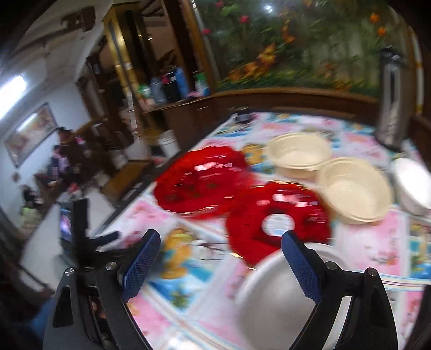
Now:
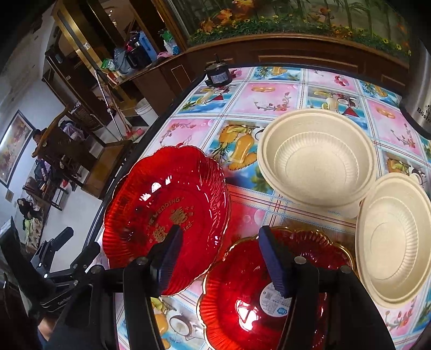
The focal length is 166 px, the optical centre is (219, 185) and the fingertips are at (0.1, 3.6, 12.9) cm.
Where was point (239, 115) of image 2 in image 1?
[256, 140]
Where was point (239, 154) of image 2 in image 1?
[254, 157]
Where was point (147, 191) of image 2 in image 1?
[193, 169]
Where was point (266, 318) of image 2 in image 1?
[268, 237]
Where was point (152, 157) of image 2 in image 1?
[199, 151]
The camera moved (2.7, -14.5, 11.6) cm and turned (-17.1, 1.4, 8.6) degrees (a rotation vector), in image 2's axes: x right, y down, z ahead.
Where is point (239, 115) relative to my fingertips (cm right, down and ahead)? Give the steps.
Match in image 1: (256, 140)
Lens distortion: small
Without the rotation = (256, 140) rotated by (17.1, -1.4, -8.6) degrees = (245, 75)
Shift in y = 75 - 115 = -40 px
Pixels from centre = 75 - 185 = -110 px
Depth = (focal length · move down - pixels from centre · move ahead) / shift = (166 · (-14.5) - (-110) · 11.6) / (-40) = (-2407 - (-1276)) / (-40) = -1131 / (-40) = 28.3 cm
Right of the camera ≈ 3.6 cm
Down from the camera ≈ -12.7 cm
Offset = (right, down, depth) - fingertips = (3.6, -12.7, 28.3) - (0.1, 3.6, 12.9) = (3.5, -16.3, 15.4) cm
Would the fingertips close on that exact spot? no
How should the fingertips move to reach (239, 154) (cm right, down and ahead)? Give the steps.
Match in image 1: (254, 157)
Lens distortion: small
Without the rotation = (254, 157) rotated by (17.1, -1.4, -8.6) degrees = (244, 97)
Shift in y = 97 - 154 = -57 px
Pixels from centre = 97 - 185 = -88 px
Depth = (focal length · move down - pixels from centre · move ahead) / shift = (166 · (-14.5) - (-88) · 11.6) / (-57) = (-2407 - (-1020.8)) / (-57) = -1386.2 / (-57) = 24.3 cm
Right of the camera = (x - centre x) · depth / focal length = (239 - 219) · 24.3 / 166 = 2.9 cm
Down from the camera = (y - centre y) · depth / focal length = (154 - 185) · 24.3 / 166 = -4.5 cm
Offset = (right, down, depth) - fingertips = (2.9, -4.5, 24.3) - (0.1, 3.6, 12.9) = (2.8, -8.1, 11.4) cm
Would the fingertips close on that exact spot? no
